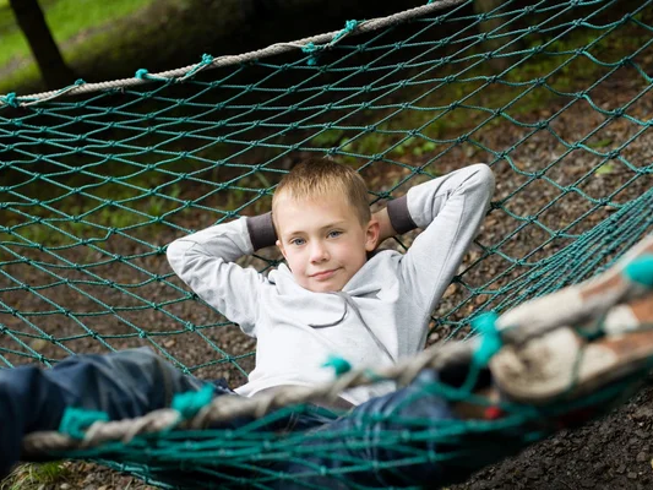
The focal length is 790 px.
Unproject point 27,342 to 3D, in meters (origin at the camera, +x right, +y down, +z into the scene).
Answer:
(-1.03, 0.34, 2.75)

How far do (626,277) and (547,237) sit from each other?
1656 mm

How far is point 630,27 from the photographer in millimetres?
3389

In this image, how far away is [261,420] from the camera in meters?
1.11

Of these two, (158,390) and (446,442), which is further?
(158,390)

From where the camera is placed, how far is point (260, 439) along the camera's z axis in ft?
3.91

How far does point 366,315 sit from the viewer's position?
5.27 ft

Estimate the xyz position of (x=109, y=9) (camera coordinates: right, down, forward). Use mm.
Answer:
(-1658, -1804, 6091)

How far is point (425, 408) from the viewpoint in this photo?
1.08 m

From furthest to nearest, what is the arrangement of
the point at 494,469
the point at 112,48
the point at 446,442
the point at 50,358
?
the point at 112,48 > the point at 50,358 > the point at 494,469 > the point at 446,442

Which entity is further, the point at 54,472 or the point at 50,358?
the point at 50,358

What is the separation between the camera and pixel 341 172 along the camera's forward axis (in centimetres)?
169

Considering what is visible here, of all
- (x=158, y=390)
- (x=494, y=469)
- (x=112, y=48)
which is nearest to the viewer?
(x=158, y=390)

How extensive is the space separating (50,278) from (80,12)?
12.8 feet

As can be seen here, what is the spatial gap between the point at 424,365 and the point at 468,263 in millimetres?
1619

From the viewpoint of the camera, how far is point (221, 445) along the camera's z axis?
1.12m

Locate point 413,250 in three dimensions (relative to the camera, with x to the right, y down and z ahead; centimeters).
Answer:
(18, 1, 165)

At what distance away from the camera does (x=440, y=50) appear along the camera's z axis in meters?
3.81

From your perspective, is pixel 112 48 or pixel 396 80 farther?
pixel 112 48

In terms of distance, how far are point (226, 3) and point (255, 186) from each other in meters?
2.27

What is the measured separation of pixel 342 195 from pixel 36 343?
5.17 ft

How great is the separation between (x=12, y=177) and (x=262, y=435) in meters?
3.14

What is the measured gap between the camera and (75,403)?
1184 millimetres
